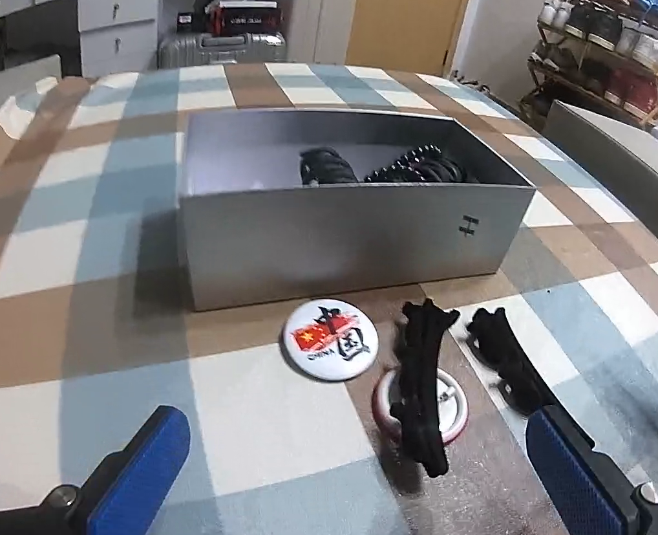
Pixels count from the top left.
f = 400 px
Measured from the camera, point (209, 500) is 12.0 cm away.
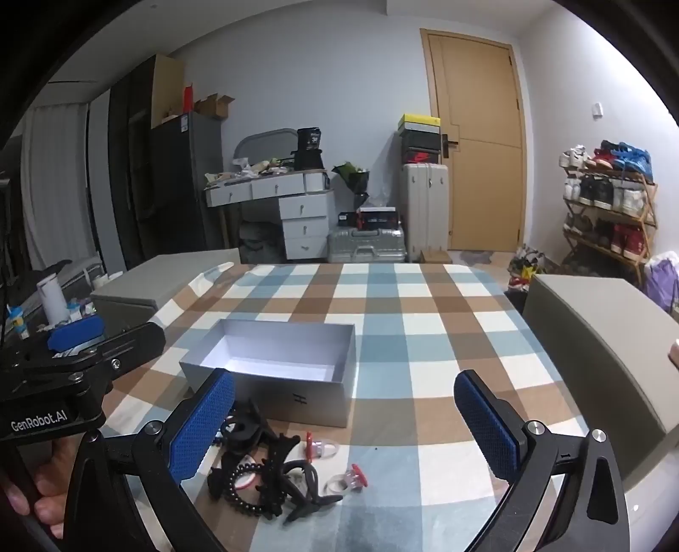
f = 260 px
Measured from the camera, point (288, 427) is 23.7 cm away.
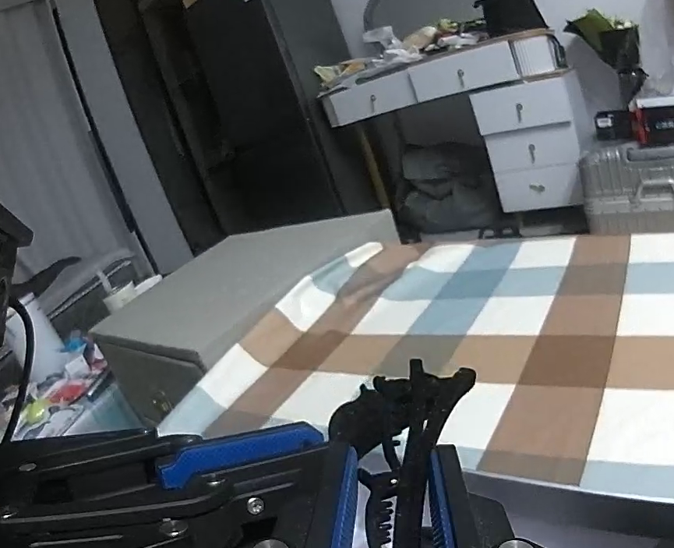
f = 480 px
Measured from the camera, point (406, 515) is 10.6 cm away.
